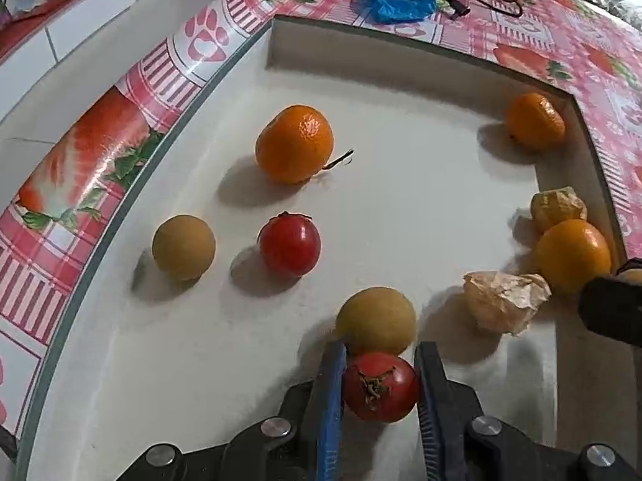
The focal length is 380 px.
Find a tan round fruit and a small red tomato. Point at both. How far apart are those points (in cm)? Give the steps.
Tan round fruit: pixel (375, 317), depth: about 11.9 cm
Small red tomato: pixel (289, 245), depth: about 13.3 cm
Gap across the image: about 3.9 cm
Depth gap = 13.3 - 11.9 = 1.4 cm
Straight-line distance = sqrt(gap across the image^2 + depth gap^2) = sqrt(3.9^2 + 1.4^2) = 4.1 cm
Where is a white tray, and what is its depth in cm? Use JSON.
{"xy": [431, 200], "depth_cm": 18.2}
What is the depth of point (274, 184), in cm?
17.1
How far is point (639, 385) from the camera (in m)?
0.12
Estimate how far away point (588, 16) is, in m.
0.47
